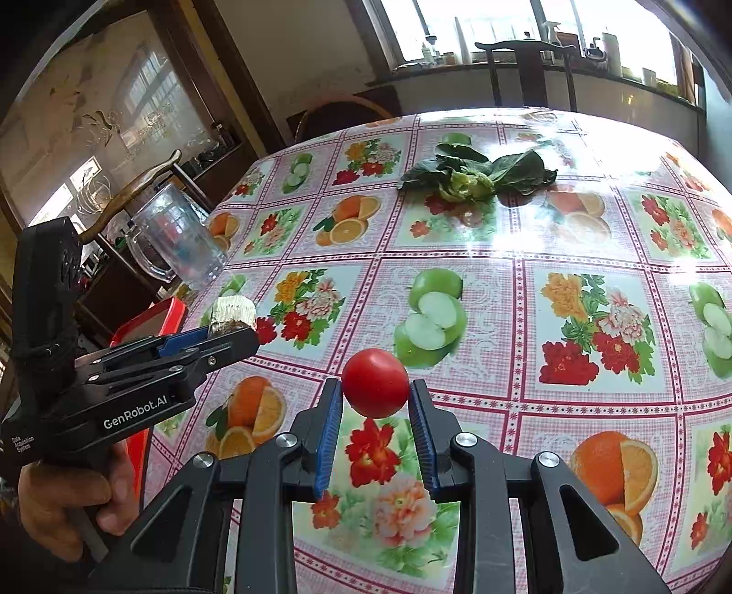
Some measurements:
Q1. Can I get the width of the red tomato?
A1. I'd put it at 3.0 cm.

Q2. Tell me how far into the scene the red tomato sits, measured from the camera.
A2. It's about 11.0 cm away.

